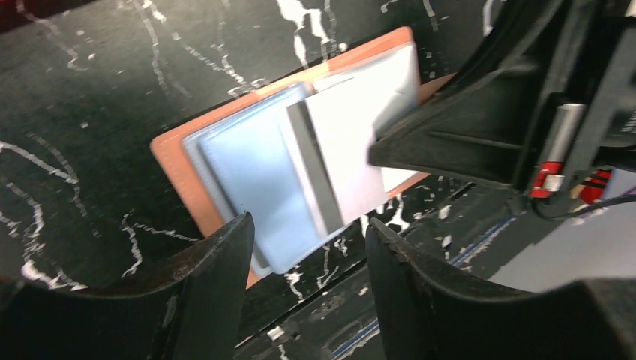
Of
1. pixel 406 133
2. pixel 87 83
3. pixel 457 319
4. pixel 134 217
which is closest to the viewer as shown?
pixel 457 319

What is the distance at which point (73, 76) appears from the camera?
134 mm

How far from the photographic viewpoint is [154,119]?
0.153 metres

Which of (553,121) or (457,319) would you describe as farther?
(553,121)

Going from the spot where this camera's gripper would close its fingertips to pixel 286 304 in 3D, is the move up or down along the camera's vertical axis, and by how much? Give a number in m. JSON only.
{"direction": "down", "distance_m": 0.067}

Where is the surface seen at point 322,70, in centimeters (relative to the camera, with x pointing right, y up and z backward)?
(0.5, 6.3, -17.9)

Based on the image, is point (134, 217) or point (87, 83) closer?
point (87, 83)

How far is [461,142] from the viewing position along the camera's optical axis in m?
0.182

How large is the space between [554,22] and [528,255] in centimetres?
29.8

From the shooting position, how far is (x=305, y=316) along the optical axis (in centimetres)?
23.9

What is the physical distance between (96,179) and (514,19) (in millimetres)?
216

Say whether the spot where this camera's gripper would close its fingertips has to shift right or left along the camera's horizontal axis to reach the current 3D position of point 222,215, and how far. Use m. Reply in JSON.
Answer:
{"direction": "left", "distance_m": 0.047}

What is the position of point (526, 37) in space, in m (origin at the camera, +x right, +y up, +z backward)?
(0.096, 0.065, -0.143)

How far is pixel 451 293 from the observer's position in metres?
0.063

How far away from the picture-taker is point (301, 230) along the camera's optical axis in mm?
197

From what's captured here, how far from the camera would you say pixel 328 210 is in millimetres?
201

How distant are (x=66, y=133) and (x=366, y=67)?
0.495 ft

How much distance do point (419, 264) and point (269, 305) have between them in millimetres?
155

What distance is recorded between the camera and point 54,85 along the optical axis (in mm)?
132

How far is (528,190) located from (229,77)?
164mm

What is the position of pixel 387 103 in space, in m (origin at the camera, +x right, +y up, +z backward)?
(0.045, 0.048, -0.195)

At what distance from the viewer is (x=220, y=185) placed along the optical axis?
0.168m

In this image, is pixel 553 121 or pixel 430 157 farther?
pixel 430 157

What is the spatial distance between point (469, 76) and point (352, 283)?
166 millimetres

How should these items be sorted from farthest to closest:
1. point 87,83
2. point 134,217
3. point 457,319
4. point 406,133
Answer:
1. point 406,133
2. point 134,217
3. point 87,83
4. point 457,319

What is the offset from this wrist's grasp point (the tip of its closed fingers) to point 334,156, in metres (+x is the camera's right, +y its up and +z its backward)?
(0.015, 0.033, -0.039)

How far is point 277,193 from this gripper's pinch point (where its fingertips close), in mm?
38
